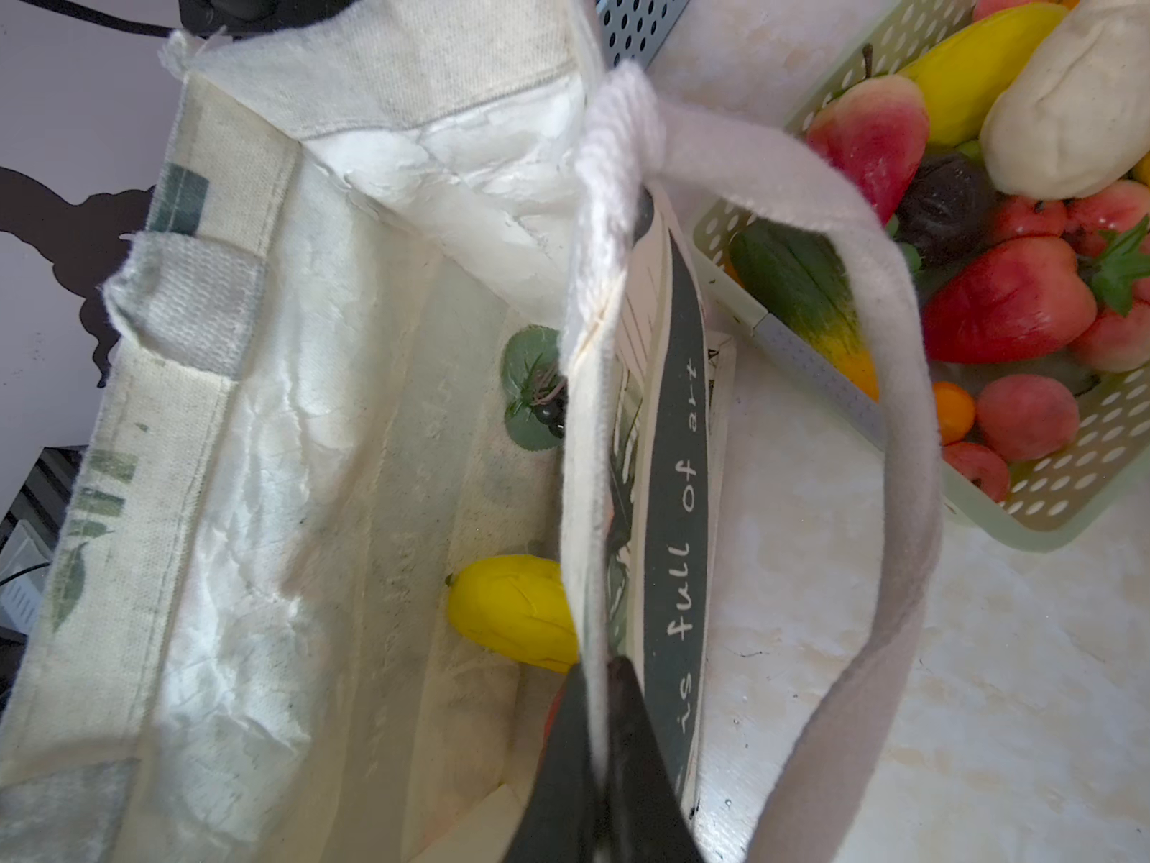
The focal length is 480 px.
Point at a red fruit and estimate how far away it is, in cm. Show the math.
Location: (1015, 307)
Edge pixels: (986, 252), (1021, 359)
Apparent span = √((1021 − 986)² + (359 − 252)²) = 113 px
Physical span ≈ 5.4 cm
Depth = focal length × physical span / apparent span = 480 × 5.4 / 113 = 22.9 cm
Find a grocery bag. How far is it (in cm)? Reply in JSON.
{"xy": [397, 205], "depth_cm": 17.3}
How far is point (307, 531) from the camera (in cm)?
16.8
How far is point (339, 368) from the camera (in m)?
0.172
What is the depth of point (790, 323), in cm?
26.4
